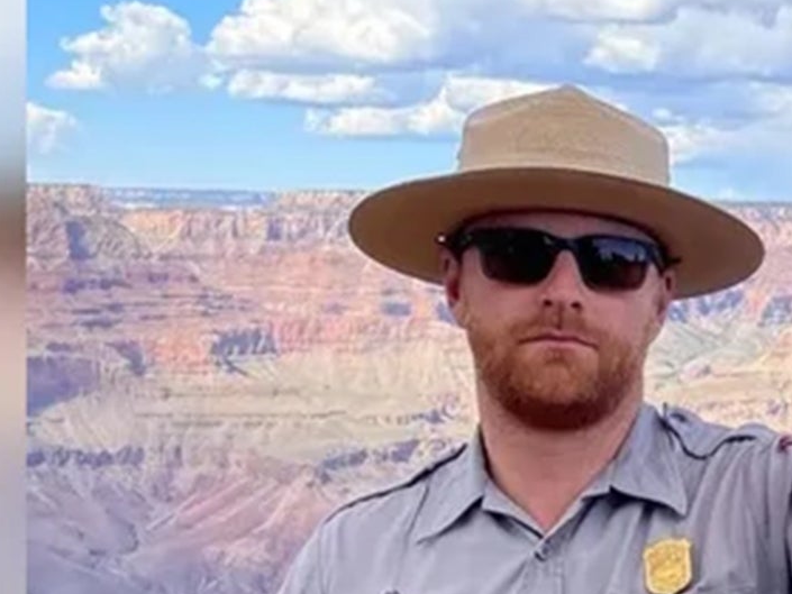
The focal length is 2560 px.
How far from the straw ranger hat at pixel (558, 177) is the spot at pixel (785, 582) in feet? Roughly is fine. Say it as you would aloud.
one foot
How much distance separates the camera from the straw ranger hat in feet? Roughly is fine. Say it as you would aloud.
six feet
Give me the range from the camera to the black sunglasses. I need it in feet. Roughly is fine. Say it as you would aloud.
six feet
what is distance of the spot at pixel (785, 582) to the camera
I need it in feet. Roughly is fine. Say it as you would aloud.
six feet
How far is the spot at pixel (490, 210) from where the picture was taken in feet? Roughly is fine. Say it as you would aloud.
six feet
how far away is the spot at pixel (580, 585) from the camera in this shot
I need it in feet. Roughly is fine. Say it as you would aloud.
six feet
The spot at pixel (474, 258) closer than 10 feet to the lens? Answer yes or no.
yes
